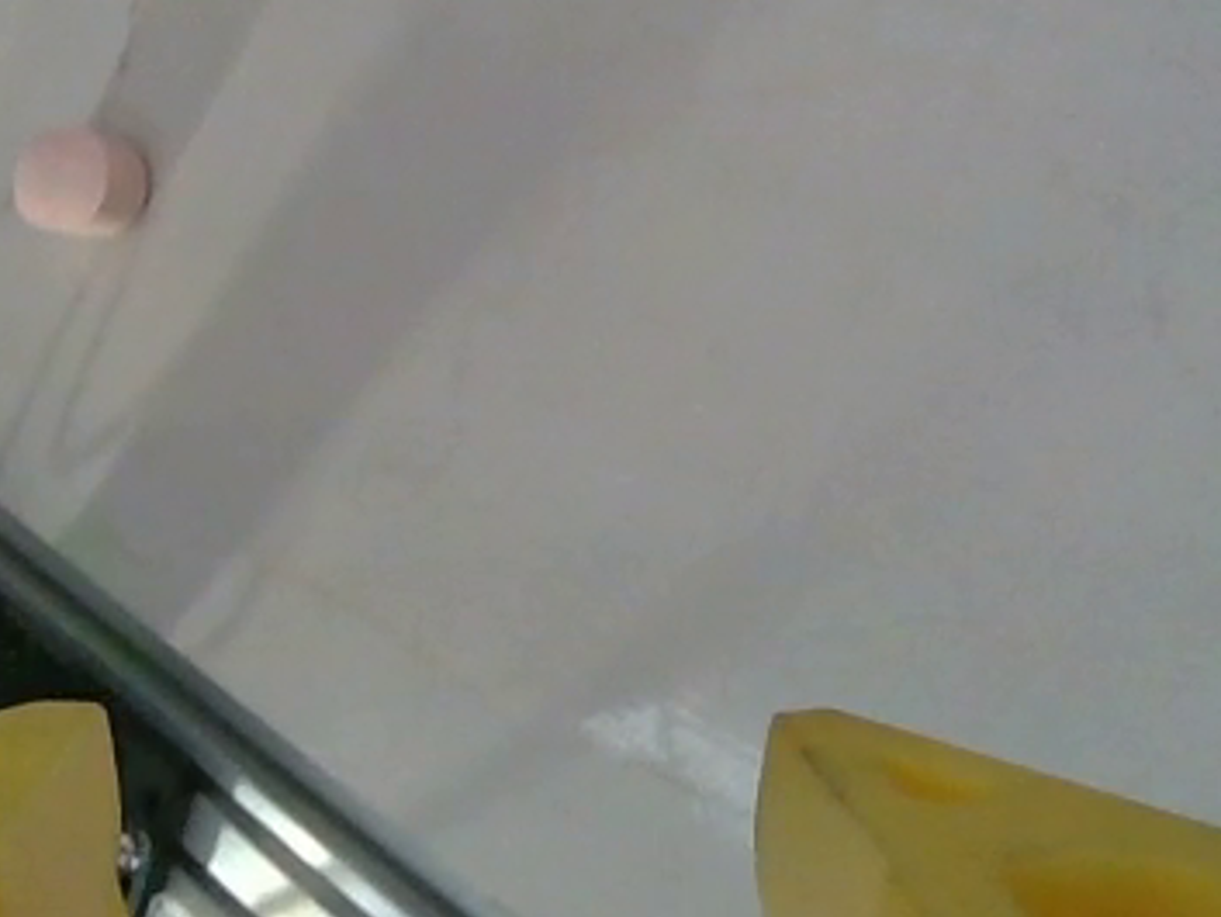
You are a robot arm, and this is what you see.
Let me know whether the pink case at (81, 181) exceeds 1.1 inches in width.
Yep
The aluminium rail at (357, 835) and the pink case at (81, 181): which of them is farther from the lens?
The pink case
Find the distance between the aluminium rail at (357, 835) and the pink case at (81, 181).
~10.2 inches
